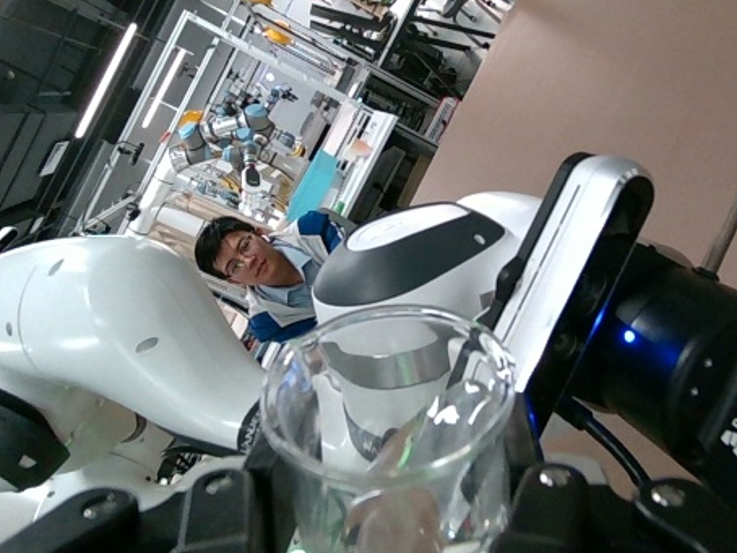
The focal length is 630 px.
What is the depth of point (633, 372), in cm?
26.1
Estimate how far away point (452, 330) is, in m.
0.153
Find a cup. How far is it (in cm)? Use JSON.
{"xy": [387, 406], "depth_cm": 15.3}
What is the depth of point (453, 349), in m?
0.153
